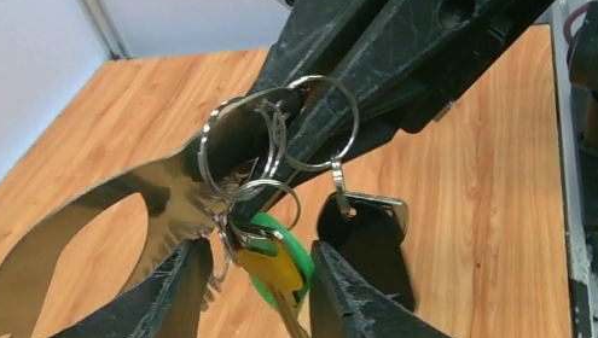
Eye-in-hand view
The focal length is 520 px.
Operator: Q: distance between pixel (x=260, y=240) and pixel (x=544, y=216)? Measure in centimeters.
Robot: ~40.1 centimetres
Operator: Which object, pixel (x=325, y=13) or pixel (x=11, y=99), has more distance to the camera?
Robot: Pixel (x=11, y=99) is deeper.
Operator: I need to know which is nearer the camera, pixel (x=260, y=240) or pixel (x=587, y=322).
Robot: That's pixel (x=260, y=240).
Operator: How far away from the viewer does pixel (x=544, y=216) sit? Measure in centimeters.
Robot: Estimated at 47.0 centimetres.
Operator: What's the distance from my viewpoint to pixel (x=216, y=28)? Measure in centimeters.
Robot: It's roughly 89.8 centimetres from the lens.
